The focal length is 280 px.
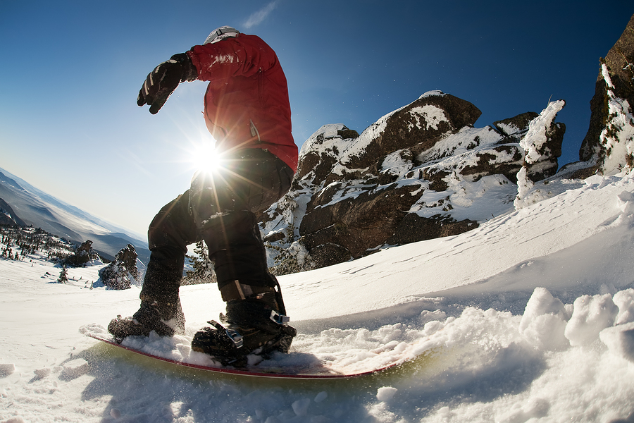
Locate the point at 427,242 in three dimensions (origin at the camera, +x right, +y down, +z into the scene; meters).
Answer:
(1.69, 0.48, 4.30)

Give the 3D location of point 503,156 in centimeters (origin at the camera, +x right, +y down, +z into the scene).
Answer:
(748, -222, 1134)

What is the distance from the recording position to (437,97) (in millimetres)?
15156

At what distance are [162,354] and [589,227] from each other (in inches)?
80.7

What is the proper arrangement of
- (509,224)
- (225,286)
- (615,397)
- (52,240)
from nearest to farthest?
(615,397)
(225,286)
(509,224)
(52,240)

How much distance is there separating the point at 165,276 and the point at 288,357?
77 centimetres

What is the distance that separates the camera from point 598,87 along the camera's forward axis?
11.1 meters

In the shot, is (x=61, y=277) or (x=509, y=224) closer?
(x=509, y=224)

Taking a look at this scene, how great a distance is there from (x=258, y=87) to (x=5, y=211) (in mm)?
104957

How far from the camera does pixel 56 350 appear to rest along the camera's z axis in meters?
1.08

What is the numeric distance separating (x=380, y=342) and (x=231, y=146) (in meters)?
1.15

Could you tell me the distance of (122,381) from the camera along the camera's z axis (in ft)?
2.84

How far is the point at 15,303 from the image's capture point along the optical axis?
2932 mm

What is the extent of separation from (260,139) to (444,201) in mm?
11103

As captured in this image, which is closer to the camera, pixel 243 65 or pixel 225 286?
pixel 225 286

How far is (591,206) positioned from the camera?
1.89 m

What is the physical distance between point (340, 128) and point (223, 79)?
20.6 m

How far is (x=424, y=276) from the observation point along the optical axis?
177 centimetres

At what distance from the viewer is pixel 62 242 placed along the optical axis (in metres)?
57.9

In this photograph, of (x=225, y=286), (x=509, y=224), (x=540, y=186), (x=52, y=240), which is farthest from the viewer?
(x=52, y=240)

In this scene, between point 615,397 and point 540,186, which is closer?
point 615,397

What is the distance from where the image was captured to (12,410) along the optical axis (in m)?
0.68

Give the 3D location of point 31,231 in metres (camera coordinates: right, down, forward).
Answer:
(-58.09, 4.08, 57.41)
